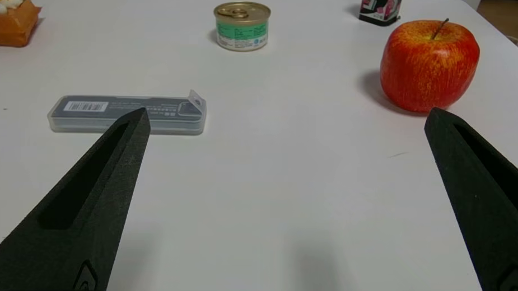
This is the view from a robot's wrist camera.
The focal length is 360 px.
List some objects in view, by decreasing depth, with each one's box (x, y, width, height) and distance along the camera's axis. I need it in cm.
1. small tin can: [214, 2, 57, 49]; 39.8 cm
2. gray plastic case: [48, 91, 158, 44]; 29.8 cm
3. red apple: [380, 20, 100, 92]; 28.8 cm

